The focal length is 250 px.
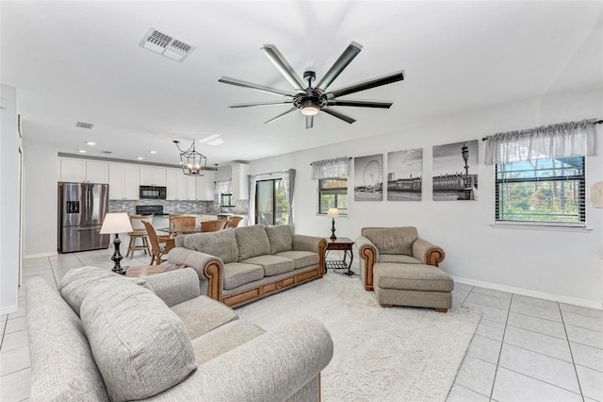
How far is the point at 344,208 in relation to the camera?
5.58 meters

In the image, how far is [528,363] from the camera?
2.00 m

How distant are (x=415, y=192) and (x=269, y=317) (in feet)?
10.4

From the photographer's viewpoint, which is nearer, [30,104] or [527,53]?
[527,53]

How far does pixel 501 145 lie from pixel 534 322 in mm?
2250

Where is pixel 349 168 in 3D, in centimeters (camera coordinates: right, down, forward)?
(101, -69, 536)

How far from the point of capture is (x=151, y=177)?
7812 mm

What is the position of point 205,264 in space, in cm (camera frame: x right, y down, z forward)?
(-99, 66, 263)

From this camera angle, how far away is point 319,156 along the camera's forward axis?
19.6 feet

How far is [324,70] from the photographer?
2549 mm

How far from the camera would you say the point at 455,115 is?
393 centimetres

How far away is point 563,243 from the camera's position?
3.16m

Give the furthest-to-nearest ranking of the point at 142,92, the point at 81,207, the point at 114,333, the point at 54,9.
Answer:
the point at 81,207
the point at 142,92
the point at 54,9
the point at 114,333

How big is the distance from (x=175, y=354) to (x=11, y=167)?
12.5ft

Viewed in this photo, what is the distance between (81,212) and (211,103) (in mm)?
5464

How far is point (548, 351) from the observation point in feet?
7.06

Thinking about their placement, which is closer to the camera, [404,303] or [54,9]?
[54,9]

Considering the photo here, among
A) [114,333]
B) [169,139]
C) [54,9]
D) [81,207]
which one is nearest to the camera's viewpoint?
[114,333]

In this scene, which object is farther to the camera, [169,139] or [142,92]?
[169,139]

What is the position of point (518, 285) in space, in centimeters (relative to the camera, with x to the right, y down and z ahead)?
(295, 115, 344)

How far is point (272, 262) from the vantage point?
11.0 feet

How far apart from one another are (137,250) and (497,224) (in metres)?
7.48

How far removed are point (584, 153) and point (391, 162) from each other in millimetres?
2403
